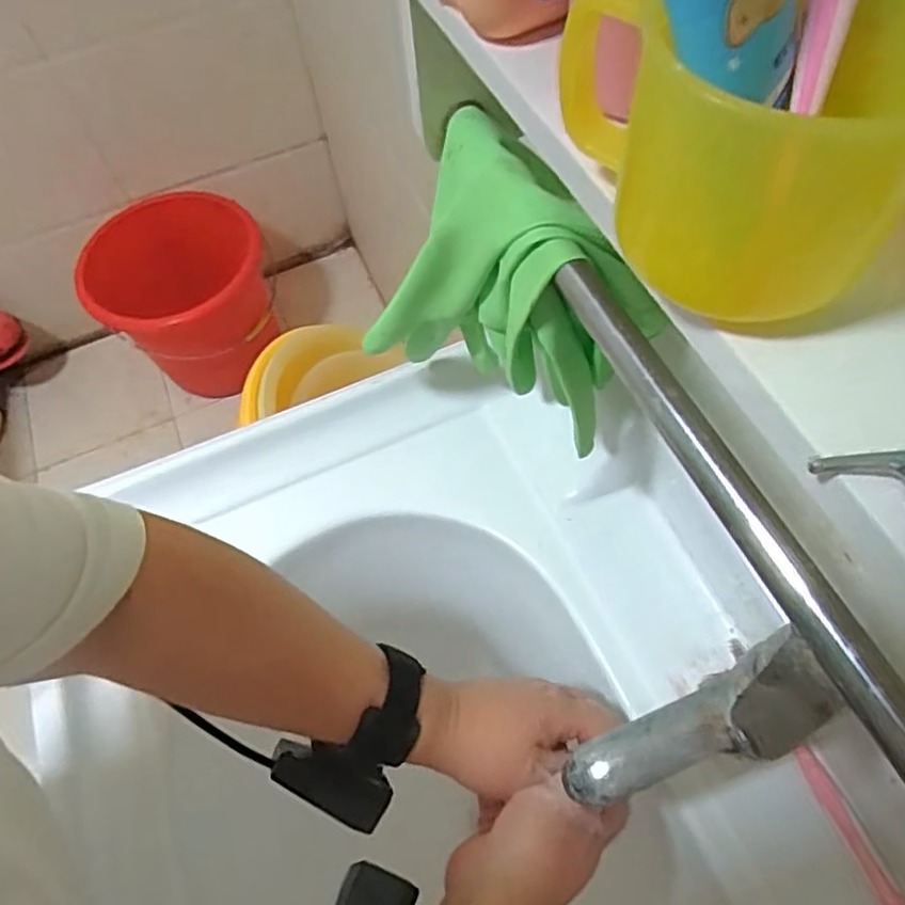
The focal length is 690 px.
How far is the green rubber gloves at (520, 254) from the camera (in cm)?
42.2
